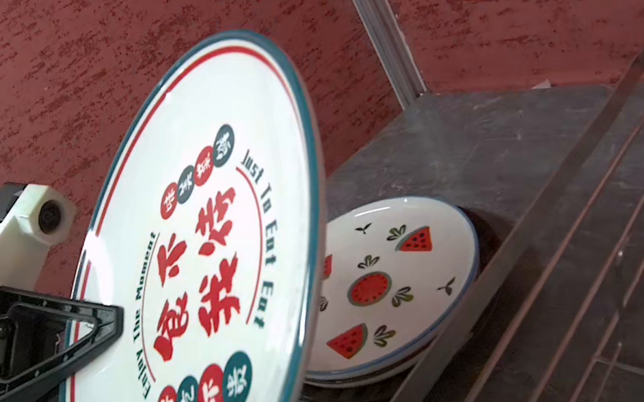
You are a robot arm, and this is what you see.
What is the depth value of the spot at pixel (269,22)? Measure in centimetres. 70.0 centimetres
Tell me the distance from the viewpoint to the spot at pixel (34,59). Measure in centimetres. 53.8 centimetres
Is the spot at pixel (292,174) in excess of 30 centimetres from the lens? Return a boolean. false
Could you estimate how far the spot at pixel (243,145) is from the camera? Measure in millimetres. 179 millimetres
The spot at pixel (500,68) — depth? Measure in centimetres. 69.1 centimetres
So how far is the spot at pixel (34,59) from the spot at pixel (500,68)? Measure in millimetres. 631 millimetres
